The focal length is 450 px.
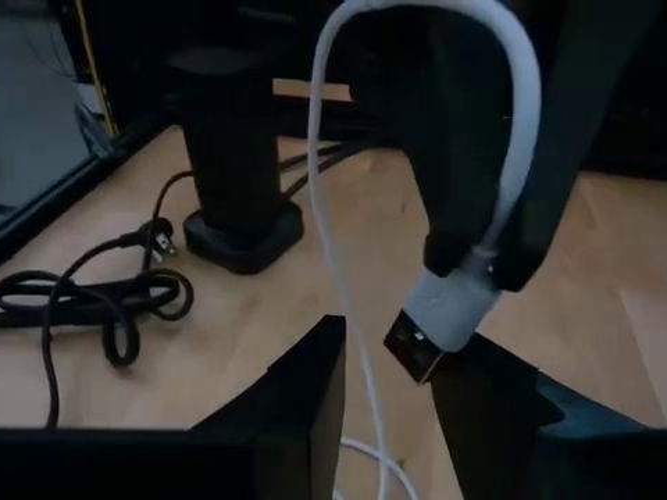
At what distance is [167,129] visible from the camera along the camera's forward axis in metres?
0.531

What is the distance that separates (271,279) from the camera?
34.3 centimetres

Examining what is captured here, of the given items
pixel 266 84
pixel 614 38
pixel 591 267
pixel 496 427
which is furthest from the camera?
pixel 591 267

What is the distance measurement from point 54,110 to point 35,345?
2.754 m

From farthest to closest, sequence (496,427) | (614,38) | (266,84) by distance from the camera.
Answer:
1. (266,84)
2. (614,38)
3. (496,427)

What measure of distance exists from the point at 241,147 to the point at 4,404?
0.207m

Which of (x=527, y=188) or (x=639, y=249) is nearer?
(x=527, y=188)

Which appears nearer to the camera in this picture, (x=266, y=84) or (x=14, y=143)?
(x=266, y=84)

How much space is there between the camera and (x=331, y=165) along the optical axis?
0.471 meters

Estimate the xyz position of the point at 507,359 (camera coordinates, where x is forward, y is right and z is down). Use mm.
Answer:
(78, 31, 19)

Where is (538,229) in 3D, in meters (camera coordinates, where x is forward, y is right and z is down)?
(0.074, 0.034, -0.003)

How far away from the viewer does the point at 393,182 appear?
0.449 m

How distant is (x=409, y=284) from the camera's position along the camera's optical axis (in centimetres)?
33.9

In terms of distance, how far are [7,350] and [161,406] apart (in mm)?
116

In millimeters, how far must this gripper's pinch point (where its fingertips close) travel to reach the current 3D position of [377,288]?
227

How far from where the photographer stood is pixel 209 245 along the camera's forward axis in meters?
0.346

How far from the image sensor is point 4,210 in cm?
180.7

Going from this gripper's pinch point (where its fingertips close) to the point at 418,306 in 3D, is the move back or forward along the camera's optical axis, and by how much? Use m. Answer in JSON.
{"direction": "back", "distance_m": 0.023}

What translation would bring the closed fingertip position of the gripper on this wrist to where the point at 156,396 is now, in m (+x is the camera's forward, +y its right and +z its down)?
(0.157, -0.117, 0.067)

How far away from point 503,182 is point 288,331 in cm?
24.5

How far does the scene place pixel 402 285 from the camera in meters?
0.337

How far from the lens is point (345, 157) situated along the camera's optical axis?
1.586 feet

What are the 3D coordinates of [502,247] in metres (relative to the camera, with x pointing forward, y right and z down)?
(0.077, 0.029, 0.000)

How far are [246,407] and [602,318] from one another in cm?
32.4

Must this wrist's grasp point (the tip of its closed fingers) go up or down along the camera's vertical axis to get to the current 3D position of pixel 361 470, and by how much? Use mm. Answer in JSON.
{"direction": "down", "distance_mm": 95}

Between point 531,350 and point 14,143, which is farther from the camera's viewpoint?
point 14,143

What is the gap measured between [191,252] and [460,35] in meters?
0.311
